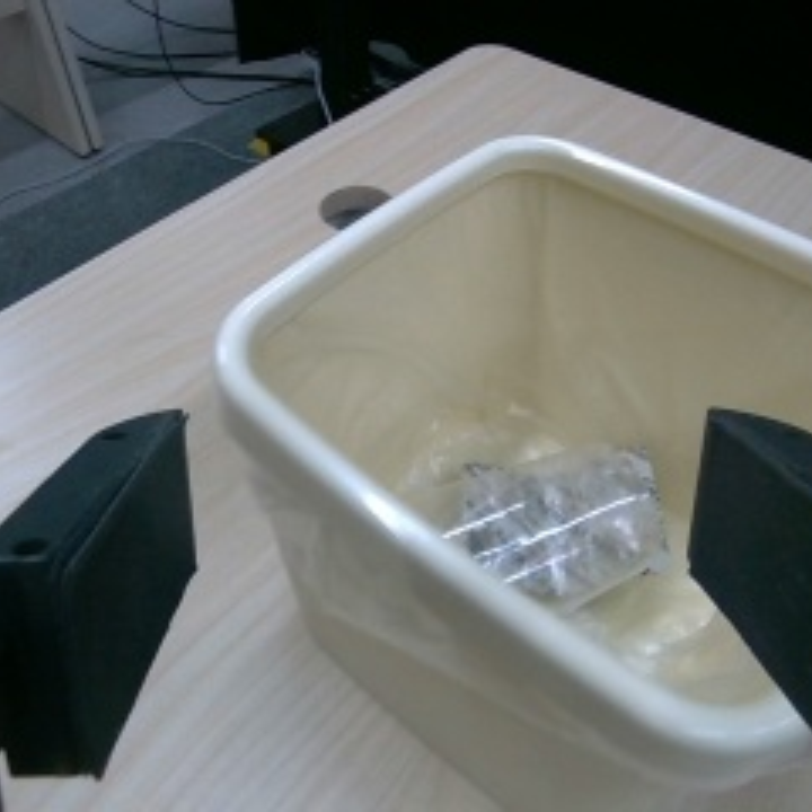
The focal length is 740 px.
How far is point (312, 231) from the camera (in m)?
0.453
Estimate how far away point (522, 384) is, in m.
0.324
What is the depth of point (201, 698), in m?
0.275
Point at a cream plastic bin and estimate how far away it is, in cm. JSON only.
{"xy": [549, 306], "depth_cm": 29.3}
